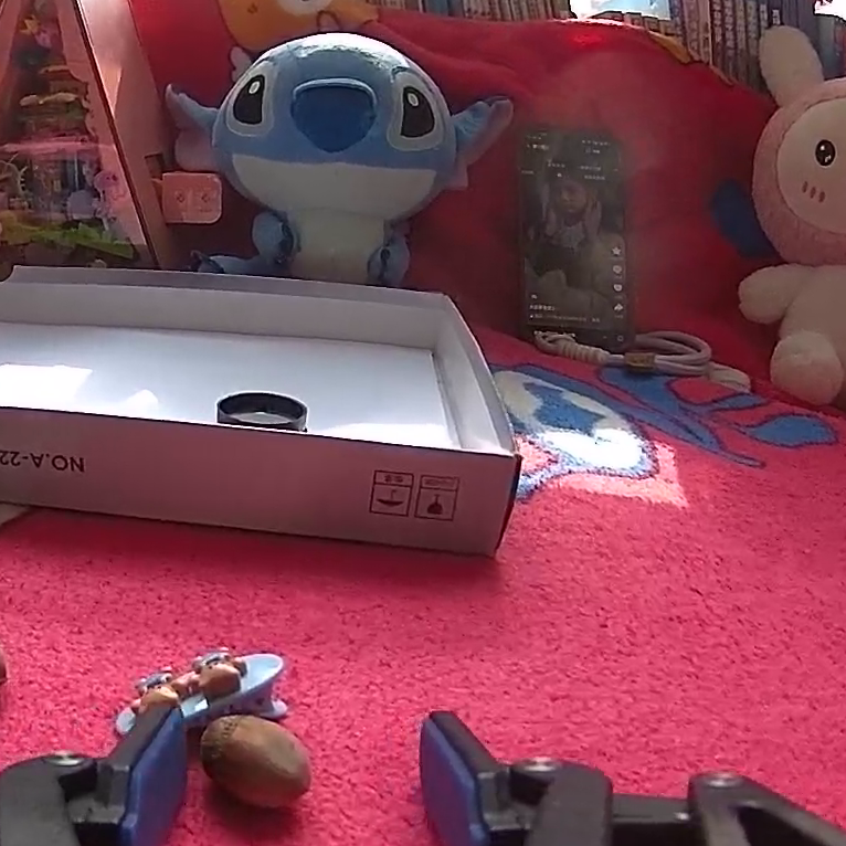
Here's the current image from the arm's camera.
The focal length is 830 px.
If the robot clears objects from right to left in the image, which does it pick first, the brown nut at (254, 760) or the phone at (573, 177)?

the phone

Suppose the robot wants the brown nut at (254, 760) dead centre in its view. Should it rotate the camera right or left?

left

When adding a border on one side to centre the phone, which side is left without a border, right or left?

left

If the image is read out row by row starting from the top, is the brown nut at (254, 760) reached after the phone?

yes

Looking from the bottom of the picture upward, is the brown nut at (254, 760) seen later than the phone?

no

